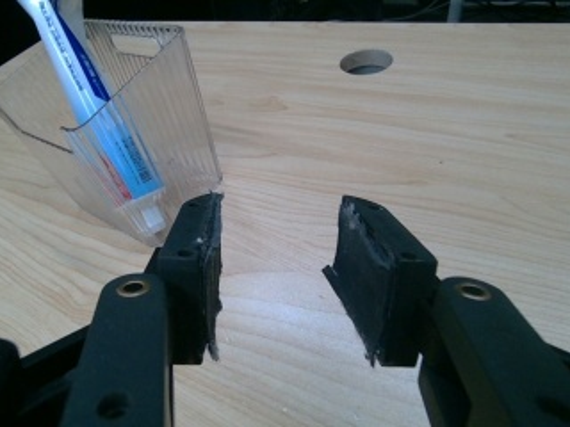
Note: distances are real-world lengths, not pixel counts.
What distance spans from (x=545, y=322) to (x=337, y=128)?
0.192 m

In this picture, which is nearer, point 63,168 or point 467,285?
point 467,285

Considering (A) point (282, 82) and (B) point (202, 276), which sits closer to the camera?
(B) point (202, 276)

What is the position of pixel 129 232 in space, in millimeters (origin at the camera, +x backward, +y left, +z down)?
(-268, 112, 13)

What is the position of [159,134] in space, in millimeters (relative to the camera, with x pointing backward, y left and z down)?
(-228, 76, -48)

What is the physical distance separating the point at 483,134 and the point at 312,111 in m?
0.133

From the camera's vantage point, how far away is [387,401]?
0.598 ft

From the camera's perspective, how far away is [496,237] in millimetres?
232

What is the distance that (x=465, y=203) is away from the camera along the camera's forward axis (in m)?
0.252

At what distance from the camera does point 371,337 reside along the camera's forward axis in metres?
0.086

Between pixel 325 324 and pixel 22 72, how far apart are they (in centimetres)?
25.2

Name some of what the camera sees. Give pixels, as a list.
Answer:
- clear plastic container (166, 134)

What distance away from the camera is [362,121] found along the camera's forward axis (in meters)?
0.321

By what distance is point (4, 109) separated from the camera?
23.6 centimetres

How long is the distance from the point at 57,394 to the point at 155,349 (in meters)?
0.019

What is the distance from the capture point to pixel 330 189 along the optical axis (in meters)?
0.276

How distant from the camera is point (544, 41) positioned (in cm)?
35.8

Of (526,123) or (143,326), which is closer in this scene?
(143,326)
